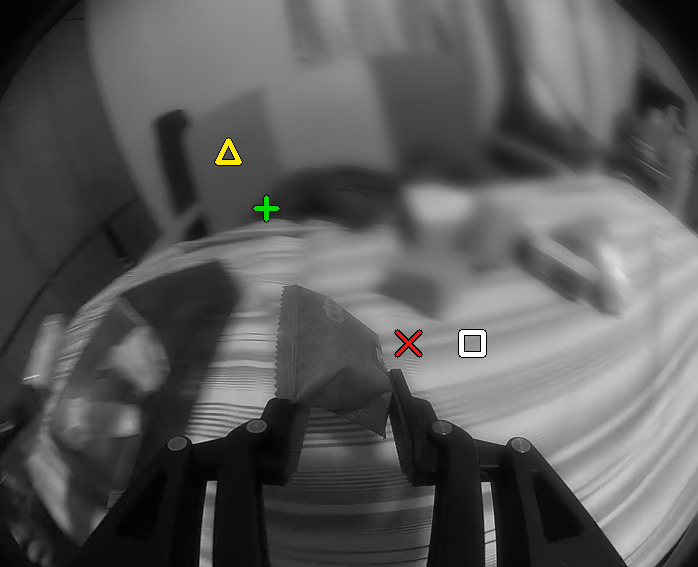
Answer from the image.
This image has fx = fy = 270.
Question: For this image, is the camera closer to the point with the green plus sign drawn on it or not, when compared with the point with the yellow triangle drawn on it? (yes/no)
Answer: yes

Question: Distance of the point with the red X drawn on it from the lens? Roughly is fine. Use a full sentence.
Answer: The depth at the point with the red X drawn on it is 8 inches.

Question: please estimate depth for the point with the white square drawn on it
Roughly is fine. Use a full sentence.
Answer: The point with the white square drawn on it is at a depth of 7 inches.

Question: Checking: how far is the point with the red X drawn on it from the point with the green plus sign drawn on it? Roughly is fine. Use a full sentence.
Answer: Measured in 3D, the distance from the point with the red X drawn on it to the point with the green plus sign drawn on it is 14 inches.

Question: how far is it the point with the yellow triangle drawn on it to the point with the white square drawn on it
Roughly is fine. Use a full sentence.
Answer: Taking depth into account, the point with the yellow triangle drawn on it and the point with the white square drawn on it are 39 inches apart.

